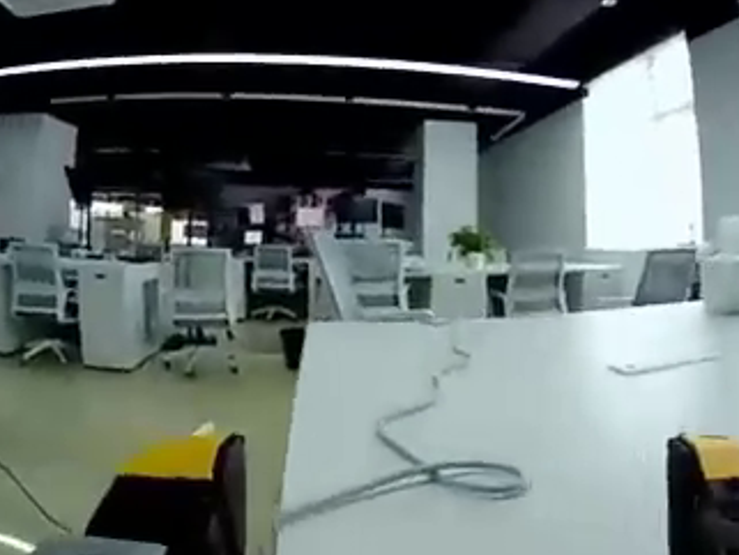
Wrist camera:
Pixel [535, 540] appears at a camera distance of 0.26 meters.
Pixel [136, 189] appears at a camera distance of 5.13 meters.
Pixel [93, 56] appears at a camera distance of 3.69 meters.
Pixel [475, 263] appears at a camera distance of 3.90 meters.
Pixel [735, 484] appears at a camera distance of 0.07 meters.
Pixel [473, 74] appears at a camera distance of 4.38 meters.
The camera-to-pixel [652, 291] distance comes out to 2.73 meters.
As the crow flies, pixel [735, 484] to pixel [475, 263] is 3.91 meters.
